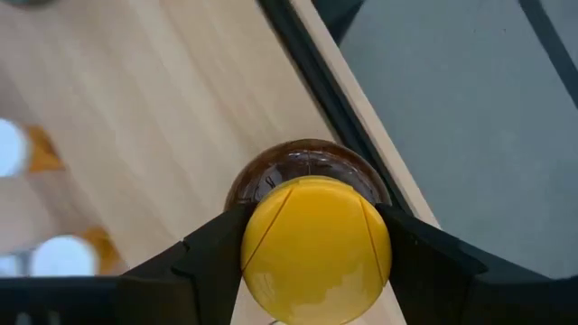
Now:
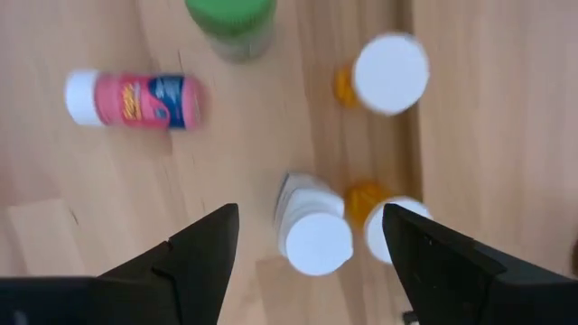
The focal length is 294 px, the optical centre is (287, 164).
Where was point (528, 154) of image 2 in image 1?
[177, 156]
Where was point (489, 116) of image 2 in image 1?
[124, 140]
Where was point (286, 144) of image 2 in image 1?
[24, 219]
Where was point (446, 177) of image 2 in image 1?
[113, 202]
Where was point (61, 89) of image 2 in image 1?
out of view
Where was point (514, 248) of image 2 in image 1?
hidden
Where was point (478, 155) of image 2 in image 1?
[131, 174]
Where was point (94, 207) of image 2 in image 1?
out of view
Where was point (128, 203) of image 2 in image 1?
out of view
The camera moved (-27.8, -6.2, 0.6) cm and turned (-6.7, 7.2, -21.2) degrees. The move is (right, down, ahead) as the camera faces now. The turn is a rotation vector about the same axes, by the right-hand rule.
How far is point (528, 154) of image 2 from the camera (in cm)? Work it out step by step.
Same point in image 1: (177, 156)
Lens distortion: small
Corrected for the turn = (177, 156) rotated by (6.7, -7.2, 21.2) degrees = (149, 71)
Parallax in x = 149 - 528 = -379 px
Pixels from centre = 149 - 287 = -138 px
Depth = (focal length × move right - pixels from centre × move ahead) / parallax = (294 × (-27.8) - (-138) × 0.6) / (-379) = (-8173.2 - (-82.8)) / (-379) = -8090.4 / (-379) = 21.3 cm
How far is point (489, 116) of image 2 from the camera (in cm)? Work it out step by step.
Same point in image 1: (124, 140)
Lens distortion: small
Corrected for the turn = (124, 140) rotated by (6.7, -7.2, 21.2) degrees = (96, 31)
Parallax in x = 96 - 489 = -393 px
Pixels from centre = 96 - 287 = -191 px
Depth = (focal length × move right - pixels from centre × move ahead) / parallax = (294 × (-27.8) - (-191) × 0.6) / (-393) = (-8173.2 - (-114.6)) / (-393) = -8058.6 / (-393) = 20.5 cm
